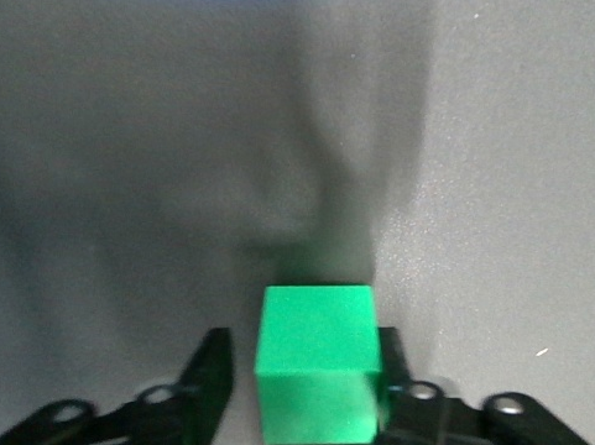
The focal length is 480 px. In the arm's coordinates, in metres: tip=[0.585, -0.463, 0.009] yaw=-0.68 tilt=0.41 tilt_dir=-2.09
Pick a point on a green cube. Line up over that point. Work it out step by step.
Green cube: at (318, 357)
Going straight down, the gripper lands at: (304, 374)
Gap right in the image ≈ 0.005 m
Gap up in the image ≈ 0.029 m
Image right, in the arm's axes = (cos(yaw), sin(yaw)) = (cos(-0.68), sin(-0.68)) = (0.778, -0.629)
Image up, in the arm's axes = (-sin(yaw), cos(yaw)) = (0.629, 0.778)
Move = gap right × image right + gap up × image up = 0.005 × (0.778, -0.629) + 0.029 × (0.629, 0.778) = (0.022, 0.019) m
Target = tip + move = (0.585, -0.463) + (0.022, 0.019) = (0.607, -0.444) m
Length of the move = √(0.022² + 0.019²) = 0.029 m
Lined up before moving (within 0.02 m)? 0.029 ≥ 0.02, so no
